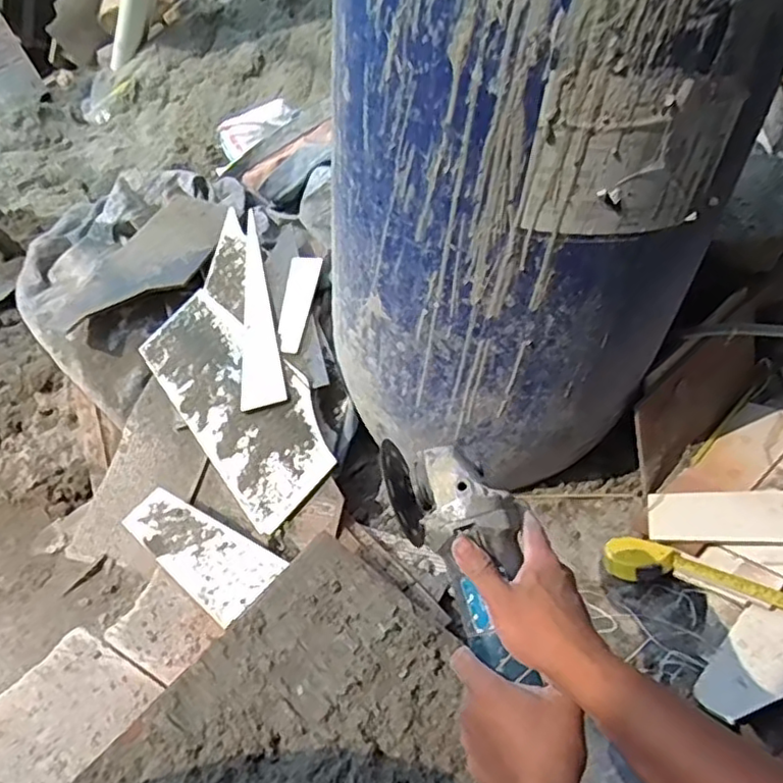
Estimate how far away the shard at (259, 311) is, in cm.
110.1
